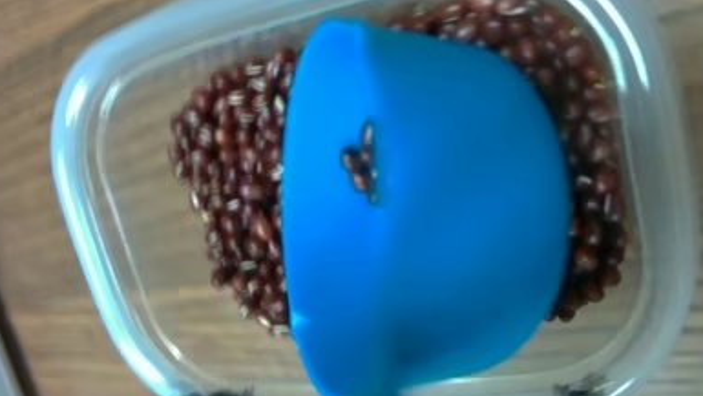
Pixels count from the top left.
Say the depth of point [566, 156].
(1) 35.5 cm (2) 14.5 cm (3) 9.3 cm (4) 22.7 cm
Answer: 2
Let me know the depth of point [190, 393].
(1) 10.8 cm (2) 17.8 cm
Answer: 2
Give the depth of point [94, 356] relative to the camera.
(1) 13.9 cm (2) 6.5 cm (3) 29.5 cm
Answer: 3
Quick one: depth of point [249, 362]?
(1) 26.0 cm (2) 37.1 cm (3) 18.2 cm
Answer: 1
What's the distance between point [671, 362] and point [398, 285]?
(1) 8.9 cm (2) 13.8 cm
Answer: 2
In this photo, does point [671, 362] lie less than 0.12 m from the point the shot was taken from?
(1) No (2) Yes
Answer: 1
